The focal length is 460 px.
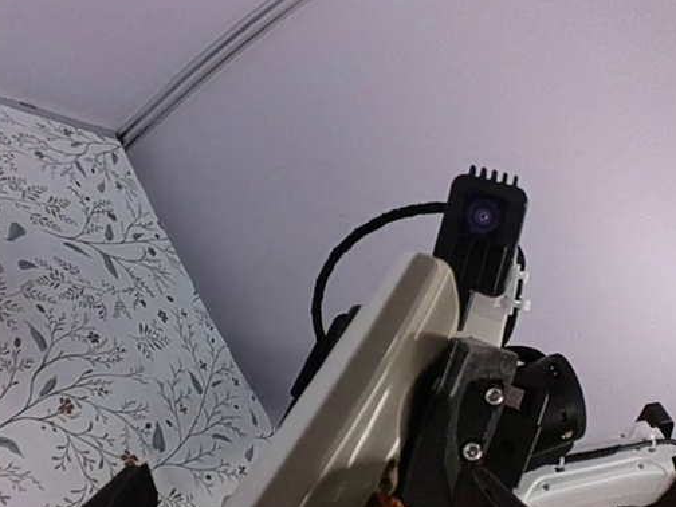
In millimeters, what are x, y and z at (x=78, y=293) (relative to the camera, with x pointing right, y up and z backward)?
(-265, -40, -416)

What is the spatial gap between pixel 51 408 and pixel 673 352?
0.76m

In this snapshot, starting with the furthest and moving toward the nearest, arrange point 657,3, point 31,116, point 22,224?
point 657,3 > point 31,116 > point 22,224

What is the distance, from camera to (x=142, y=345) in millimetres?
465

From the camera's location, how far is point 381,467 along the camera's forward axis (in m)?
0.09

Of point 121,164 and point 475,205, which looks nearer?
point 475,205

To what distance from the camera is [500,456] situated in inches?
6.34

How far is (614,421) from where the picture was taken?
0.55 metres

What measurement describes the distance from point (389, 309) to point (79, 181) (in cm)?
55.0

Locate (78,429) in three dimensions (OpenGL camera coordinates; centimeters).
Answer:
(-21.6, -14.9, -32.2)

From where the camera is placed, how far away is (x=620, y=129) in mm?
557

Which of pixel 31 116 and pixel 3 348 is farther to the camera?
pixel 31 116

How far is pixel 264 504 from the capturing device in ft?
0.23

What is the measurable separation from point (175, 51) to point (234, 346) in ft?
1.55

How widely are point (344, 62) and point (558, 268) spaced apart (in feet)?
1.41

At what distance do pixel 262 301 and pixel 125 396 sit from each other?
30.5 cm

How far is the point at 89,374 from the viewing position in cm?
37.0

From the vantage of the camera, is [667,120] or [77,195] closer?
[77,195]

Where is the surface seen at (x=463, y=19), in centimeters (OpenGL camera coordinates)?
(19.2, 34.8, -60.9)

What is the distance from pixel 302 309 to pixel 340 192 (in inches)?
7.00

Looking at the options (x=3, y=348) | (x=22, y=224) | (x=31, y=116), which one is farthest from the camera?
(x=31, y=116)

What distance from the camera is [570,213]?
1.893ft

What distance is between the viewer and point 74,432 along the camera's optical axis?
317mm
